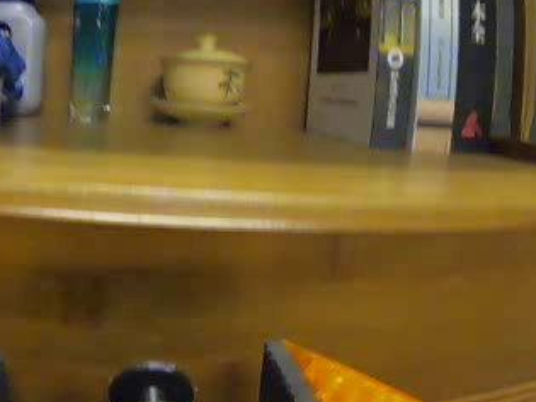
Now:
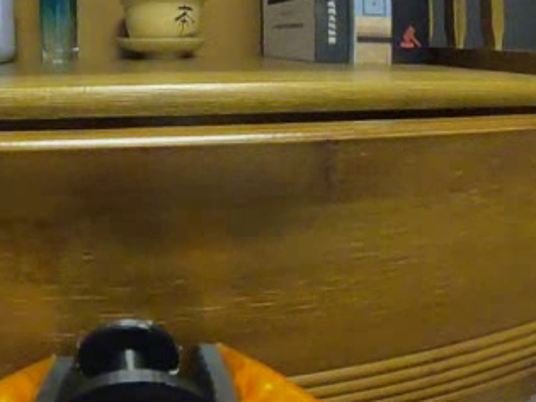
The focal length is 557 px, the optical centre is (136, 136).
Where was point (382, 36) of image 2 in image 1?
[443, 122]
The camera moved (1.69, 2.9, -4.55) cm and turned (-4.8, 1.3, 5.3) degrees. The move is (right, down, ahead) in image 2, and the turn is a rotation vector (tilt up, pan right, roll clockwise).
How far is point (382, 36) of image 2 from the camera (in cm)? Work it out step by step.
In image 1: (443, 122)
Lens distortion: too large to triangulate
Depth ~ 44.0 cm
